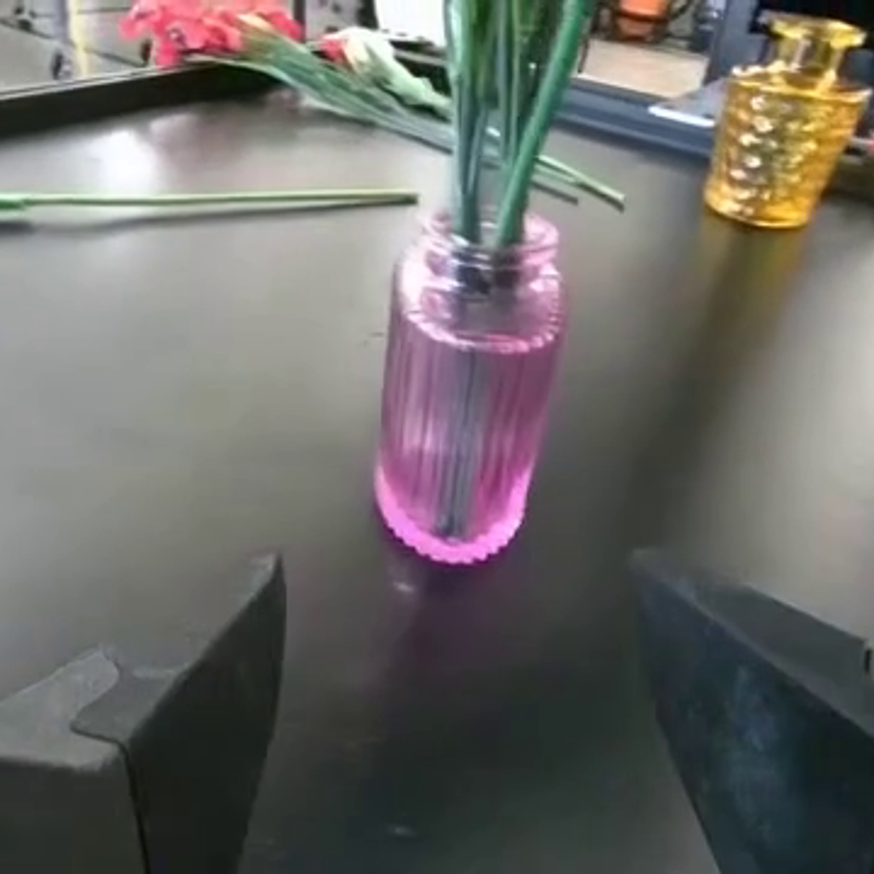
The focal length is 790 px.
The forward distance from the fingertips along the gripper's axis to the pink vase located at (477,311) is nine centimetres.
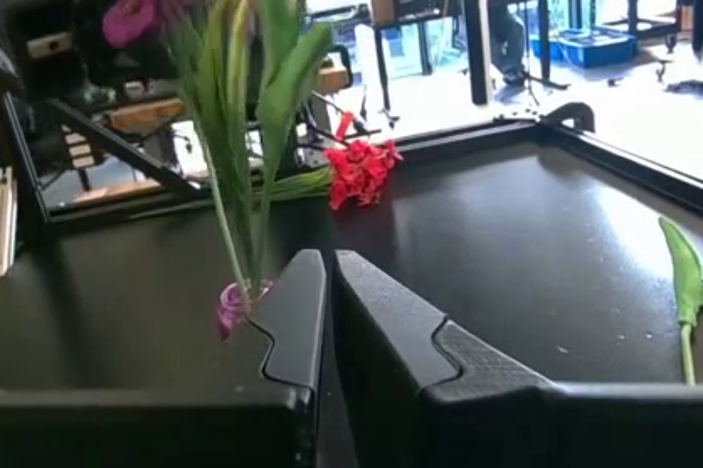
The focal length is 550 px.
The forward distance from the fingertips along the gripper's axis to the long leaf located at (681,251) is twenty-six centimetres.
